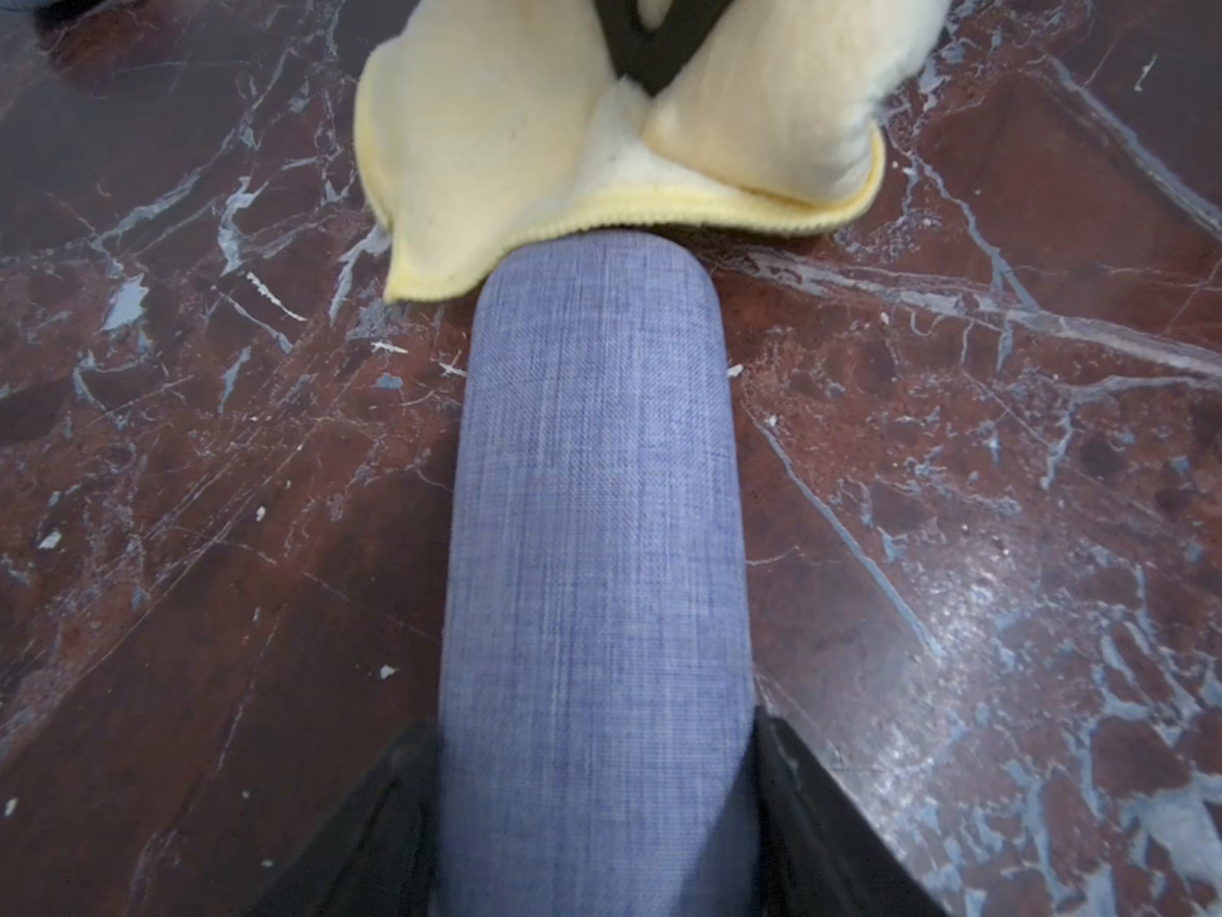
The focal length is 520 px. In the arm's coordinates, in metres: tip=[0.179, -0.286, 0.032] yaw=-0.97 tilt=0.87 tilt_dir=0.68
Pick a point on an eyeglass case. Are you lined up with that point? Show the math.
Eyeglass case: at (596, 555)
Going straight down, the gripper lands at: (596, 747)
Error right in the picture ≈ 0.002 m
Error up in the picture ≈ 0.029 m
Picture right, in the arm's axes = (cos(yaw), sin(yaw)) = (cos(-0.97), sin(-0.97)) = (0.565, -0.825)
Picture up, in the arm's axes = (-sin(yaw), cos(yaw)) = (0.825, 0.565)
Move = error right * picture right + error up * picture up = 0.002 * (0.565, -0.825) + 0.029 * (0.825, 0.565) = (0.025, 0.015) m
Target = tip + move = (0.179, -0.286) + (0.025, 0.015) = (0.204, -0.271) m
Length of the move = sqrt(0.025^2 + 0.015^2) = 0.029 m
Lined up (within 0.02 m)? 0.029 >= 0.02, so no
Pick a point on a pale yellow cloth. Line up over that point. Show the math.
Pale yellow cloth: at (500, 158)
Going straight down, the gripper lands at: (596, 747)
Error right in the picture ≈ -0.026 m
Error up in the picture ≈ 0.138 m
Picture right, in the arm's axes = (cos(yaw), sin(yaw)) = (cos(-0.97), sin(-0.97)) = (0.565, -0.825)
Picture up, in the arm's axes = (-sin(yaw), cos(yaw)) = (0.825, 0.565)
Move = error right * picture right + error up * picture up = -0.026 * (0.565, -0.825) + 0.138 * (0.825, 0.565) = (0.099, 0.099) m
Target = tip + move = (0.179, -0.286) + (0.099, 0.099) = (0.278, -0.187) m
Length of the move = sqrt(0.099^2 + 0.099^2) = 0.140 m
Lined up to begin with (within 0.02 m)? 0.140 >= 0.02, so no
